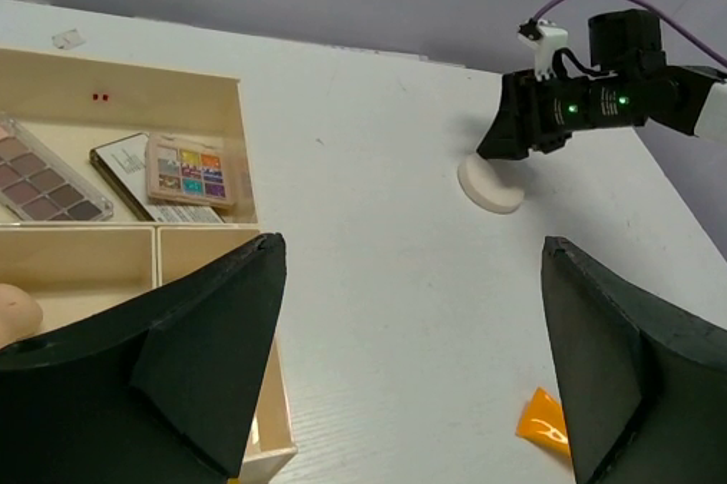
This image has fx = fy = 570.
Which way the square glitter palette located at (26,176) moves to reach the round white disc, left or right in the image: right.
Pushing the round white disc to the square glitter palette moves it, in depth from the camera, closer
